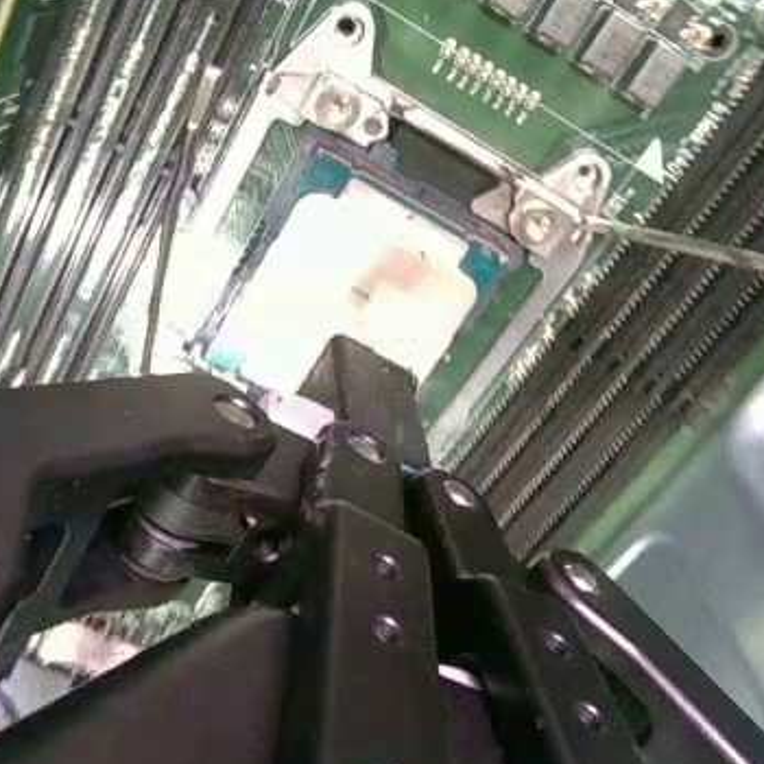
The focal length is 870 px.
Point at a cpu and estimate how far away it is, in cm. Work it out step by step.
Pixel: (343, 280)
Edges: (265, 258), (438, 362)
Size in pixels = sqrt((438 - 265)^2 + (362 - 258)^2) = 202 px
Actual size ≈ 4.4 cm
Depth = focal length * actual size / size in pixels = 870 * 4.4 / 202 = 19.0 cm
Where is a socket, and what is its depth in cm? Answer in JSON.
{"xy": [332, 103], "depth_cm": 16.8}
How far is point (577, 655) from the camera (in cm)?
9.8
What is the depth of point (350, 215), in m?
0.175
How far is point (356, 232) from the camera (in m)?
0.176
